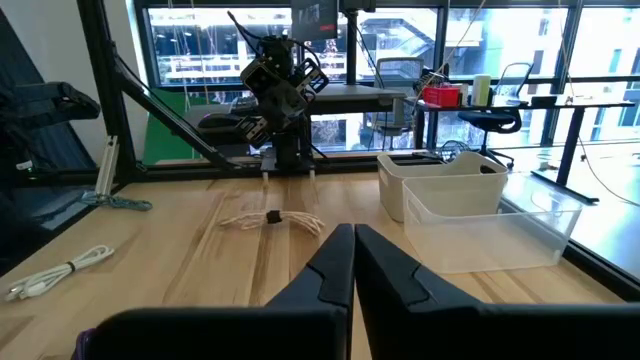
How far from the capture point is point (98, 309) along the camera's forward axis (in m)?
0.343

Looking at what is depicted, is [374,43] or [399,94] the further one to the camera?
[374,43]

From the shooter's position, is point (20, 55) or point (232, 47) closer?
point (20, 55)

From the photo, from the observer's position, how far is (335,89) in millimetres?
1235

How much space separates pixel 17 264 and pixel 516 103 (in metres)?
2.795

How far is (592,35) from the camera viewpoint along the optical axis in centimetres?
357.9

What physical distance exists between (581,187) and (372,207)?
10.284ft

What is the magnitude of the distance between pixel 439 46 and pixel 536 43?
3.632 feet

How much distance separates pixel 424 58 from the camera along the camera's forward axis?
354.4 cm

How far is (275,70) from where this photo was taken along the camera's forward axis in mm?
581

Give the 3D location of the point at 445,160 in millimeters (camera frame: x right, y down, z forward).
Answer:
(290, -49, 790)

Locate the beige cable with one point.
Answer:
(272, 219)

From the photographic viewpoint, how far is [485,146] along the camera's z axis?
11.516ft

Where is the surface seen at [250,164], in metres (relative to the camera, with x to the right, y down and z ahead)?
(-0.184, -0.038, 0.786)

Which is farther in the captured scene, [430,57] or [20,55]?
[430,57]

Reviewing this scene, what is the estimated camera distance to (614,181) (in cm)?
297.1

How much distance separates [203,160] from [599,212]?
2.865 meters

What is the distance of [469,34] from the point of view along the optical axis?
137.42 inches
